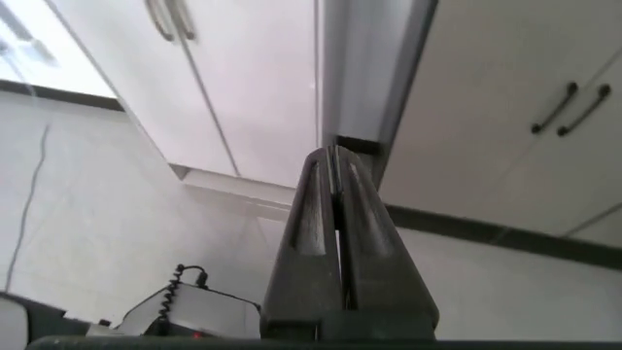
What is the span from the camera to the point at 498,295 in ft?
3.340

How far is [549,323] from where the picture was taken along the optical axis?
98.4cm

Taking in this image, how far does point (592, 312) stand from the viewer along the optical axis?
994 millimetres

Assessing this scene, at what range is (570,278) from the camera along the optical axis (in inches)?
40.71
